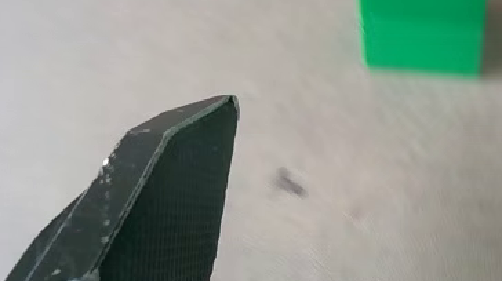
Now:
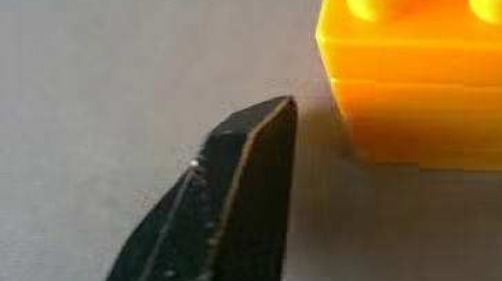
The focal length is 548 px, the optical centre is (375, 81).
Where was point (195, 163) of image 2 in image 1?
on the gripper
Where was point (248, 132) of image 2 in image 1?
on the gripper
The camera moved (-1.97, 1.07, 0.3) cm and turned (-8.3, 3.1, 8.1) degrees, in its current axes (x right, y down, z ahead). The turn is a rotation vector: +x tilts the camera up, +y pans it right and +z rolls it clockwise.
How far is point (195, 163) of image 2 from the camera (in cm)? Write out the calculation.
Same point in image 1: it moves with the camera, so can't triangulate
Estimated depth: about 7.2 cm
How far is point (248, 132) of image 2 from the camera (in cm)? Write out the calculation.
Same point in image 1: it moves with the camera, so can't triangulate
Estimated depth: about 7.8 cm
